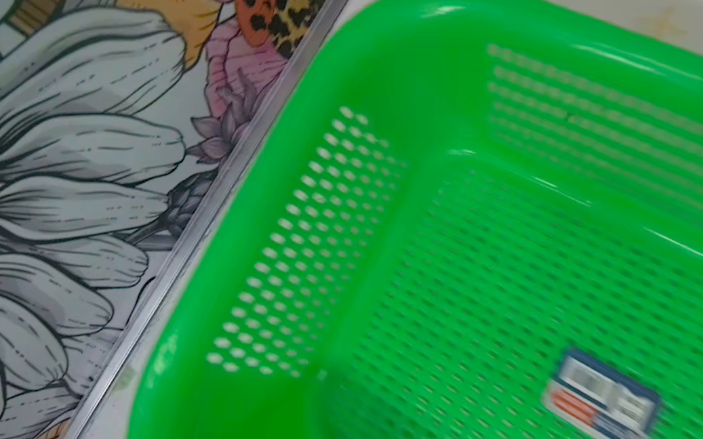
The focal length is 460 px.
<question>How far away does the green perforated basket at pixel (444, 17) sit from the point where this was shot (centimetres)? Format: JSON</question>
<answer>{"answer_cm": 21.3}</answer>
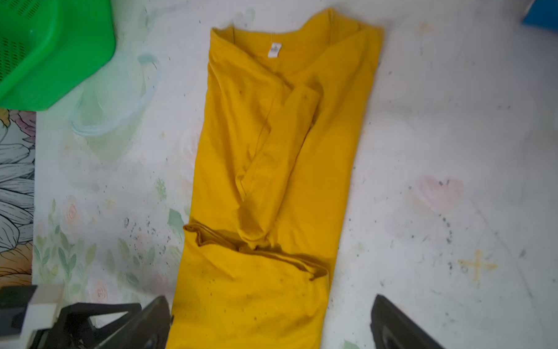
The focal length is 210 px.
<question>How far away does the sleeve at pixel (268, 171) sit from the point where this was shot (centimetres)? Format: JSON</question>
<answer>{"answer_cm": 24.4}</answer>
